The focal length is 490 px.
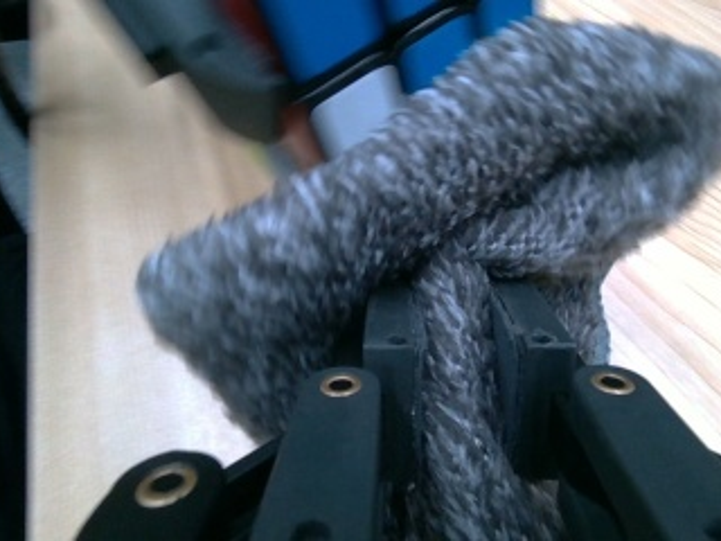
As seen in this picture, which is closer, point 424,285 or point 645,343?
point 424,285

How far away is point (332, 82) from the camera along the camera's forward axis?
0.11 meters

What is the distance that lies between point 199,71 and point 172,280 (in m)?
0.05

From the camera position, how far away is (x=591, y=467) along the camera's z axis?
0.195ft

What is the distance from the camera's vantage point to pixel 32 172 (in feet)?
0.80

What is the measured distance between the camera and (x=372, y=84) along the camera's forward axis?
0.11 metres

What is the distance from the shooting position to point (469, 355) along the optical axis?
0.269 feet

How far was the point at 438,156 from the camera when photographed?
84 mm

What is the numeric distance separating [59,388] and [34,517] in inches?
1.63

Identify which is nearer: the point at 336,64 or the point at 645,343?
the point at 336,64

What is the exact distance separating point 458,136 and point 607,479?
0.188ft

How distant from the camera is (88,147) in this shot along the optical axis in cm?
25.2

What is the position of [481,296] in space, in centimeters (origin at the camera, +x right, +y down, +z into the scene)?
(2.2, 0.5, 8.8)

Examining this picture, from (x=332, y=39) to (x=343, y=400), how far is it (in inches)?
3.13

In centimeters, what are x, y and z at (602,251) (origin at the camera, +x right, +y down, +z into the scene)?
(4.7, -0.4, 9.0)

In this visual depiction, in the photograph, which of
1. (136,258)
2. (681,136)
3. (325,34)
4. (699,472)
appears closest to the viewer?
(699,472)

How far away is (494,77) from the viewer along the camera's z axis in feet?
0.28
